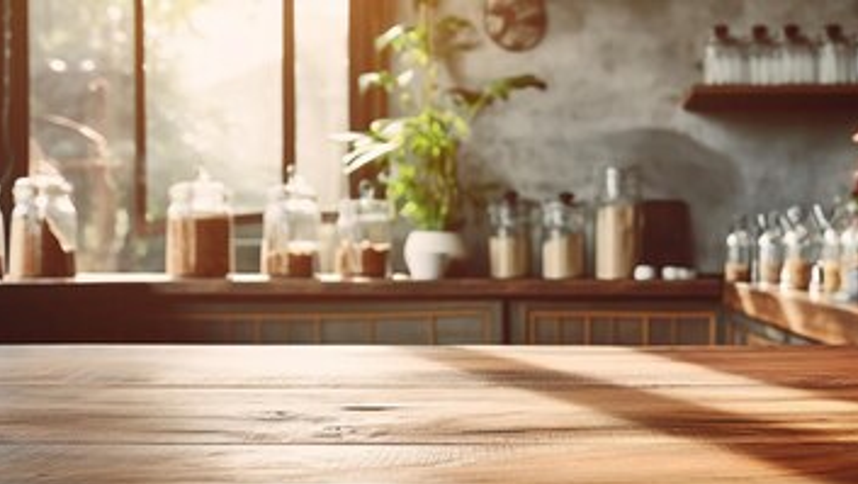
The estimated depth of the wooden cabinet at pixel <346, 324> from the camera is fifteen feet.
